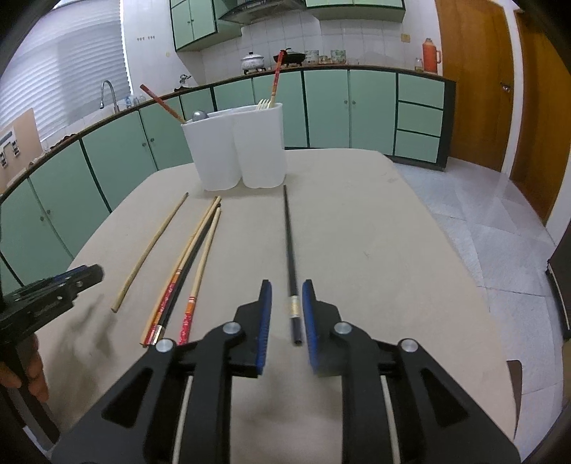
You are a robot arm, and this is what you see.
Q: Checking: how far is point (233,249) from my camera right now?
A. 14 cm B. 39 cm C. 23 cm
A: C. 23 cm
Q: Checking: how far is point (160,368) from my camera right now?
A. 3 cm B. 5 cm C. 4 cm
A: B. 5 cm
Q: Checking: how far is point (162,296) from my camera right now?
A. 36 cm B. 9 cm C. 71 cm D. 18 cm
A: D. 18 cm
Q: Checking: how far is point (329,212) from my camera right now?
A. 52 cm B. 7 cm C. 27 cm D. 13 cm
A: C. 27 cm
Q: Checking: how far is point (352,337) from my camera right now?
A. 7 cm B. 59 cm C. 14 cm D. 29 cm
A: A. 7 cm
